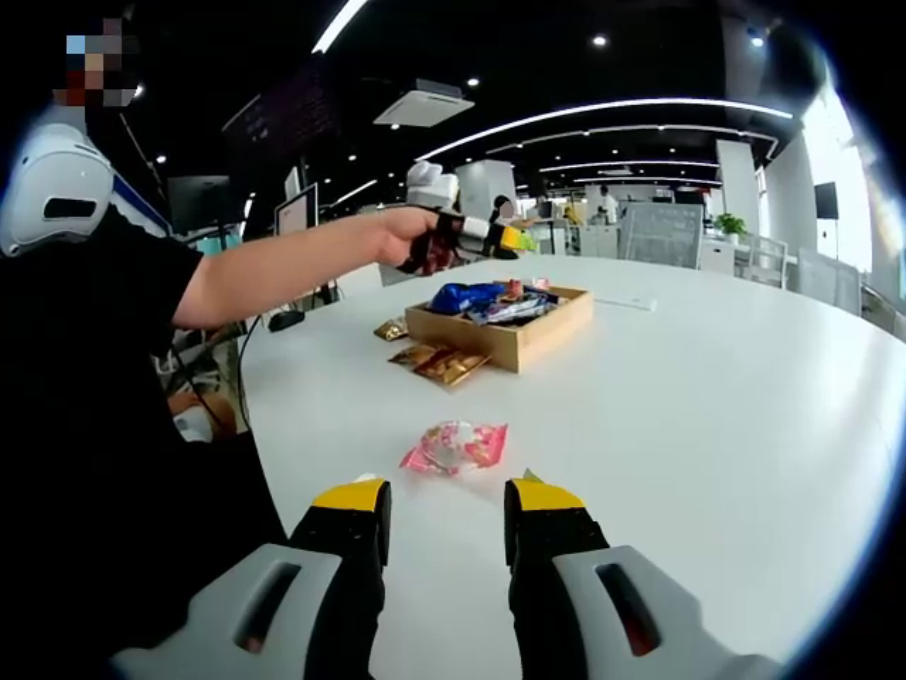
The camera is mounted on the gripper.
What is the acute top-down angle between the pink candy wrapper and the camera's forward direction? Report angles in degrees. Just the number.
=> 88
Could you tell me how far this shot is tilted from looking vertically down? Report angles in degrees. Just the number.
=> 69
